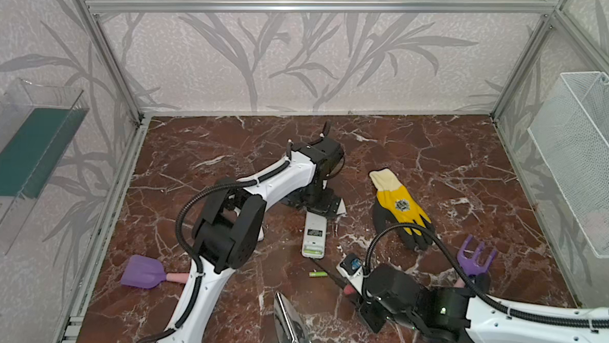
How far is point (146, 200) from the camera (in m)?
1.049
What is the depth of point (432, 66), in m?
1.157
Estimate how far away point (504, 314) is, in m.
0.535
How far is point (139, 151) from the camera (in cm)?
116.7
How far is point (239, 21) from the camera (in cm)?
103.7
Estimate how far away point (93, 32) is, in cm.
100.8
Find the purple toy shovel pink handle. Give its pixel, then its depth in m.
(138, 264), 0.916 m
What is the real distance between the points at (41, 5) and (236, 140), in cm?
58.6
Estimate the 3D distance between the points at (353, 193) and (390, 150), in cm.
19.9
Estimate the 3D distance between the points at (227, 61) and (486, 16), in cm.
74.0
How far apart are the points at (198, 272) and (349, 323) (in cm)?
39.6
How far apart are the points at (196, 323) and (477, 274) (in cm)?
62.9
